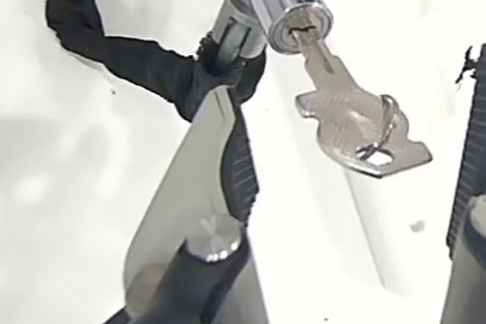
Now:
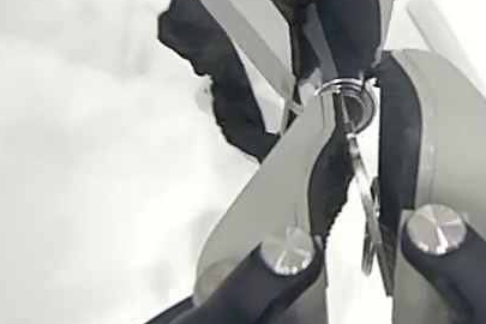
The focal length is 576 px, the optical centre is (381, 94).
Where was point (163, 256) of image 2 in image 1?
out of view
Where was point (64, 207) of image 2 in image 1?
out of view
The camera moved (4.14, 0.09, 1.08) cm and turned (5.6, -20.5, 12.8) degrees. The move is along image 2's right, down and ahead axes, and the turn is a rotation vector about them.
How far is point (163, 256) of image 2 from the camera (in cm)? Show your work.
In image 1: out of view, so can't triangulate
Depth by eye ≈ 38.4 cm
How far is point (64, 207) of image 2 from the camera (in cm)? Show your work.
In image 1: out of view, so can't triangulate
Depth by eye ≈ 37.8 cm
